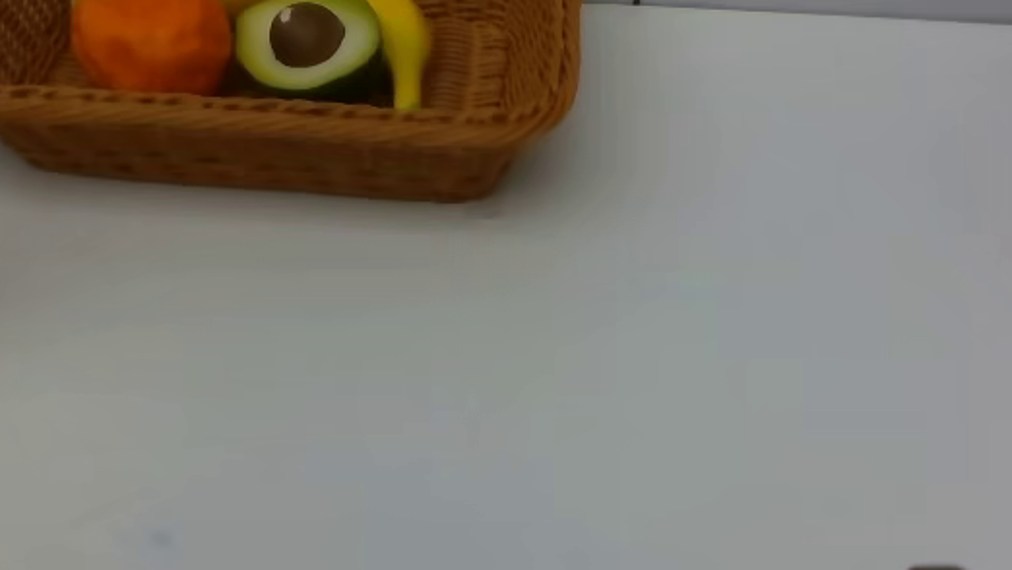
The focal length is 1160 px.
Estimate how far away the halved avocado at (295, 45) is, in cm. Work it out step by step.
Real span ≈ 7.2 cm
Edges: (237, 45), (380, 45)
Span in pixels = 380 - 237 = 143 px
Depth = focal length × real span / span in pixels = 1160 × 7.2 / 143 = 58.4 cm
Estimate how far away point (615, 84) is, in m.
0.630
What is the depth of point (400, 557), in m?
0.429
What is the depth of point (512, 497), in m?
0.447
